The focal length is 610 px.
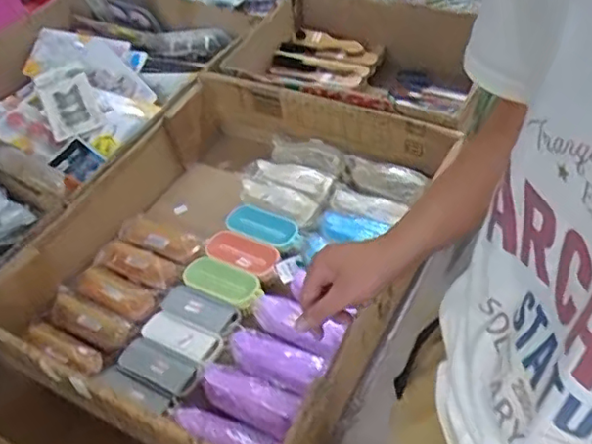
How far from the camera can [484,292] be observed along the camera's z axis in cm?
45.5

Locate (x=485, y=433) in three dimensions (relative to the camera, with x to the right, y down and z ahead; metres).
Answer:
(0.136, 0.152, 0.437)

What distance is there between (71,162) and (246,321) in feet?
1.55

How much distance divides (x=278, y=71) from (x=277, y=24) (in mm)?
87

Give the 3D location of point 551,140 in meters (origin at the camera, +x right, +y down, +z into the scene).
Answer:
(0.137, -0.044, 0.327)

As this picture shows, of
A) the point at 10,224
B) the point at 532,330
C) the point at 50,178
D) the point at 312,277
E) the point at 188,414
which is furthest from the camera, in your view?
the point at 50,178

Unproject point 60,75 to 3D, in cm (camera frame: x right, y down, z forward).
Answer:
(-44.6, -27.6, 114.8)

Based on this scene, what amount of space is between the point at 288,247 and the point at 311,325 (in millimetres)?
293

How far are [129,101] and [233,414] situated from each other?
65.7cm

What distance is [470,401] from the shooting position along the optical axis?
46.2 cm

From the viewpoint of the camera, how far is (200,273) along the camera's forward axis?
2.997ft

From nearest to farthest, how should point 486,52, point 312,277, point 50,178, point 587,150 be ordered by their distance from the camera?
1. point 587,150
2. point 486,52
3. point 312,277
4. point 50,178

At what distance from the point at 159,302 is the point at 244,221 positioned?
18.4cm

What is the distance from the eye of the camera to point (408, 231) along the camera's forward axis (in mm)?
607

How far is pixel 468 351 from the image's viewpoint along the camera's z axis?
47.3cm

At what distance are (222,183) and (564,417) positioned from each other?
867 millimetres

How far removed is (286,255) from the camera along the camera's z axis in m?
0.92

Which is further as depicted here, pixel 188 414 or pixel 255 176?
pixel 255 176

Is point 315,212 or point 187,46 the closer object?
point 315,212

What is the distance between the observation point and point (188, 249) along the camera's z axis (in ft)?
3.13

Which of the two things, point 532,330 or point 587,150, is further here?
point 532,330

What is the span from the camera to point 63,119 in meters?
1.12

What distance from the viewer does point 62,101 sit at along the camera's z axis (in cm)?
112.5
